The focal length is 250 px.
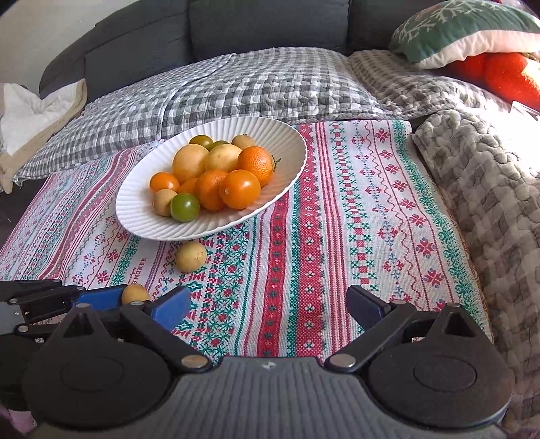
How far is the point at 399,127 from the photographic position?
0.261m

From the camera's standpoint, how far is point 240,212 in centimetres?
20.2

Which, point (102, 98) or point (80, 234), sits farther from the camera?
point (102, 98)

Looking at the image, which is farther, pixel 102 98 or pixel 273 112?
pixel 102 98

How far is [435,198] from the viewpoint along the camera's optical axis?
212 mm

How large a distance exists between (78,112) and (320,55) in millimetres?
1010

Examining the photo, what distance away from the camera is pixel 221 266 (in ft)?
0.682

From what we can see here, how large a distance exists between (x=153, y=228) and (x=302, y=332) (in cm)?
15.0

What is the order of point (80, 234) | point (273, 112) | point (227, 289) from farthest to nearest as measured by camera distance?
point (273, 112)
point (80, 234)
point (227, 289)

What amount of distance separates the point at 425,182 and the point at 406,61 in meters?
0.435

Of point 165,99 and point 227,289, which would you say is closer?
point 227,289

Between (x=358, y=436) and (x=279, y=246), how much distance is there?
17.7cm

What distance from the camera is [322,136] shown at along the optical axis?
29.2 centimetres

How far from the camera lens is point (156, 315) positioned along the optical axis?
9.0 centimetres

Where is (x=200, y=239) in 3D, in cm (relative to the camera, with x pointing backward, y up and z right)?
(-23.1, -1.0, -6.3)

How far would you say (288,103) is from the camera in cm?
33.3

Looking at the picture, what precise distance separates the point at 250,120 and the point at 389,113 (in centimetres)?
18.9

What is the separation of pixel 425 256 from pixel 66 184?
60.8 centimetres

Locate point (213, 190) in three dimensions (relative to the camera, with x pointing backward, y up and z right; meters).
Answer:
(-0.211, 0.033, -0.047)

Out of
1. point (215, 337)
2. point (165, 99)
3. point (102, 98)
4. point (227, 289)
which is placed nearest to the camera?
point (215, 337)

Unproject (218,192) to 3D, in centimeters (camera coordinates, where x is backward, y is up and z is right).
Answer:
(-20.2, 3.0, -4.0)

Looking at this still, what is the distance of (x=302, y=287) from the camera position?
0.591 feet

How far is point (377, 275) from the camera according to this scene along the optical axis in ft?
0.573
